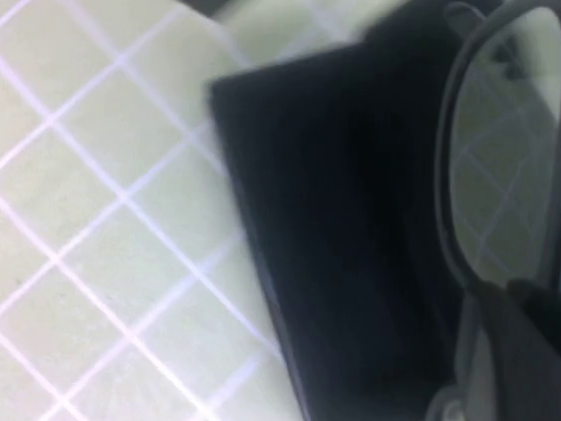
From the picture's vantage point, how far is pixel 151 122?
0.276m

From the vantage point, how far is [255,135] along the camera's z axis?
256 millimetres

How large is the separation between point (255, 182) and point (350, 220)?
4.4 cm

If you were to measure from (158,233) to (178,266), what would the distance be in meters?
0.017

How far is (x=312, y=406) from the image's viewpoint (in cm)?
24.5

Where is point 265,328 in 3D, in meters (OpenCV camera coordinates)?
(-0.007, 0.054, 0.273)

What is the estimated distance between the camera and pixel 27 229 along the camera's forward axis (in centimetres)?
27.2

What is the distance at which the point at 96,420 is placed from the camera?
10.60 inches

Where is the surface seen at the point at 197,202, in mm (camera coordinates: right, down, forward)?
(-38, -4, 275)

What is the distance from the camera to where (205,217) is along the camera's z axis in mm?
275

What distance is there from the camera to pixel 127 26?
0.917 feet

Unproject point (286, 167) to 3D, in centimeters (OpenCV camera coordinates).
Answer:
(0.3, -1.8, 25.5)

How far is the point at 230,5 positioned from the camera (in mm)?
277

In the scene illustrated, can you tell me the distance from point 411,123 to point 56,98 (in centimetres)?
15.8

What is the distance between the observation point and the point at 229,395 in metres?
0.271

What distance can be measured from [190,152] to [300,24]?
76 millimetres

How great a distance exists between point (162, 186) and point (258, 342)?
8.3 cm

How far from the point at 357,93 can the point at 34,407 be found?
19.7 centimetres
